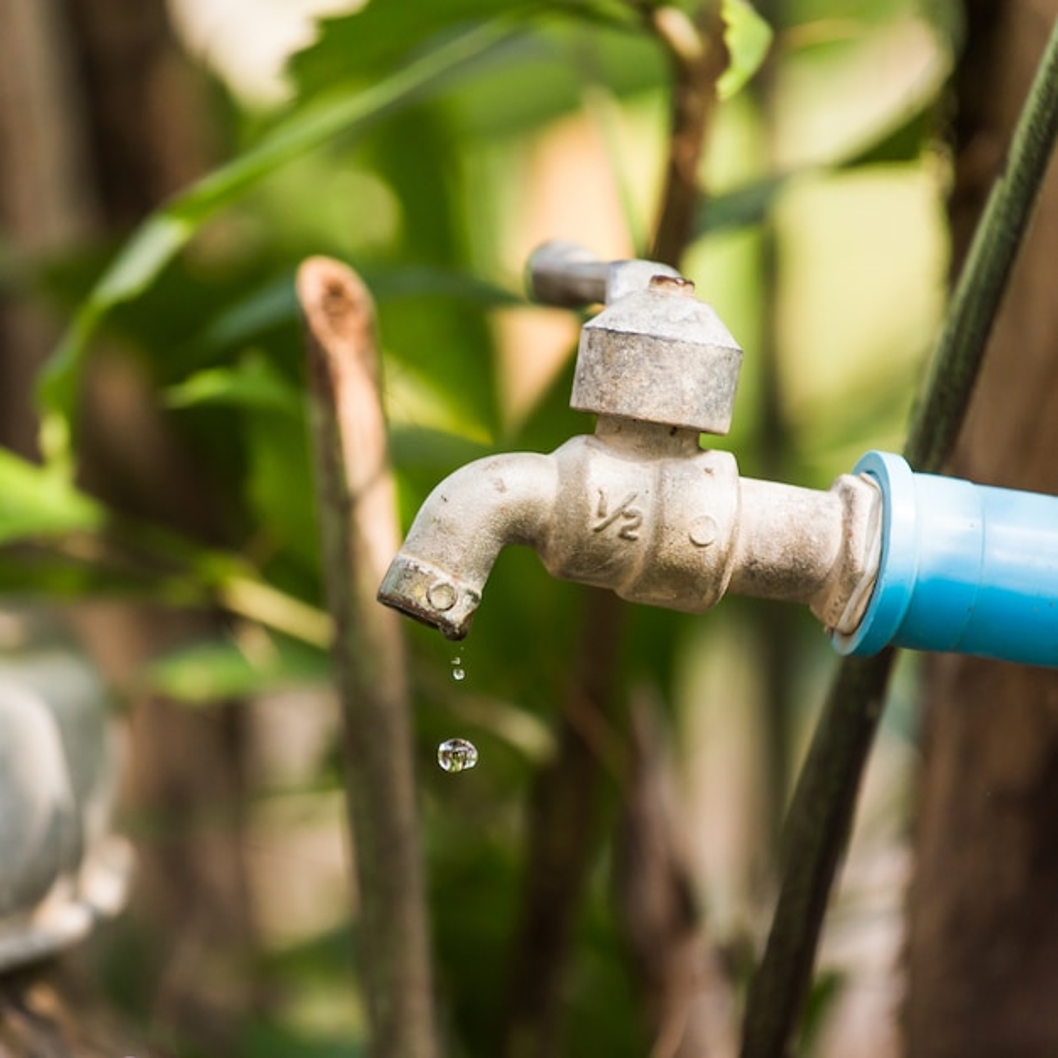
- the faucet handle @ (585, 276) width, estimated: 10 millimeters.
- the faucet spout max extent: 32 millimeters.
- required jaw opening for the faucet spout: 14 millimeters.
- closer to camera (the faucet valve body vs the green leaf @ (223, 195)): The faucet valve body.
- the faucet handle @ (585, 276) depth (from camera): 370 millimeters.
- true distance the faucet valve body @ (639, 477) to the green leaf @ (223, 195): 154 millimeters.
